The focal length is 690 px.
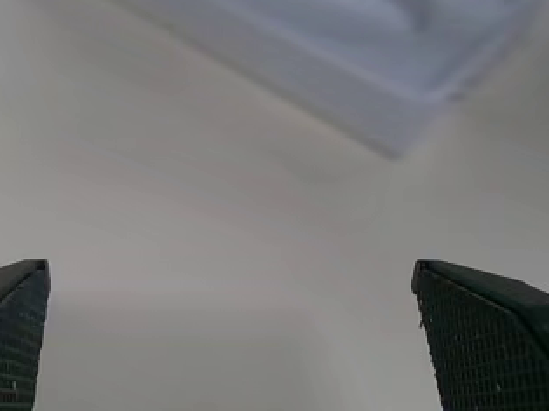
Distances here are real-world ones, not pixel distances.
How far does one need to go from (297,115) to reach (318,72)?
15 millimetres

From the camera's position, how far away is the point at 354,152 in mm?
193

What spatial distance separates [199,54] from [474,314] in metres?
0.14

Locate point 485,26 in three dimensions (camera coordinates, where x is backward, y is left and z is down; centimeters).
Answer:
(-23.7, -6.8, -5.8)

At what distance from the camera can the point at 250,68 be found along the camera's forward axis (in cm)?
20.7

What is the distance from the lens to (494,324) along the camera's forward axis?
0.273 ft

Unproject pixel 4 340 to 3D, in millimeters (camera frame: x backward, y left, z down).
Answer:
(-74, 31, 15)

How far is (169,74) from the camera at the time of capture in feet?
0.67

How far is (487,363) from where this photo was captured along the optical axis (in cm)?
8.4

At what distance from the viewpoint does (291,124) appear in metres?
0.20

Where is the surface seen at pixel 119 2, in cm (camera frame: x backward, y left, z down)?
(-22.1, 5.1, -6.7)

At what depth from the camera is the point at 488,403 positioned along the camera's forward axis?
8.3cm

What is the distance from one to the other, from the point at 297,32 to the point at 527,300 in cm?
15.3

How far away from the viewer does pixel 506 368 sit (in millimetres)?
80

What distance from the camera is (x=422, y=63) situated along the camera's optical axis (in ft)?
0.72
